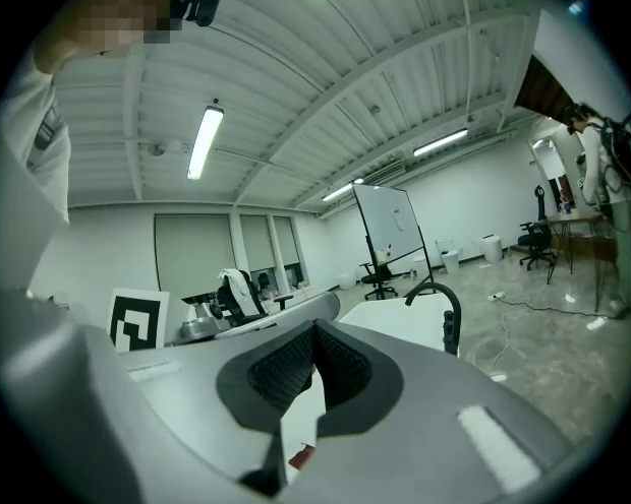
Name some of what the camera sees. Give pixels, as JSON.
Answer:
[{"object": "faucet", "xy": [457, 316]}]

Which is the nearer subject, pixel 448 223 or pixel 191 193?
pixel 191 193

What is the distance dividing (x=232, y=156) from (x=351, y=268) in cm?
430.4

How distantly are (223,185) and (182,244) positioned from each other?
4.770 feet

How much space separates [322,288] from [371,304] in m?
3.479

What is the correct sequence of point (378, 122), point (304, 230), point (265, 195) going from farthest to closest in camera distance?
1. point (304, 230)
2. point (265, 195)
3. point (378, 122)

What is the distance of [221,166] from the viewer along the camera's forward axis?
7.030 feet

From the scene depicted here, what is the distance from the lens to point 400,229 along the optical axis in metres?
1.726

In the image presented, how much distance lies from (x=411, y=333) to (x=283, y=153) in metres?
2.876

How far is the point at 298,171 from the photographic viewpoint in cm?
291.9

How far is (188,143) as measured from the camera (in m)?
1.447

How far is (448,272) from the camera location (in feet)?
9.148

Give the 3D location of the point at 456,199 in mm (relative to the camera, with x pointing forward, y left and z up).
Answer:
(2836, -3424, 1252)

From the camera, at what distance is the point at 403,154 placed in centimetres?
289.7

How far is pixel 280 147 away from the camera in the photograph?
1.921 meters

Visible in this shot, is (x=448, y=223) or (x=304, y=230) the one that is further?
(x=304, y=230)

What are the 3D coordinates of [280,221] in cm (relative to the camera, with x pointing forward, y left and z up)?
(439.0, 102.9, 90.8)

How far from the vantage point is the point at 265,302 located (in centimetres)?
341.2
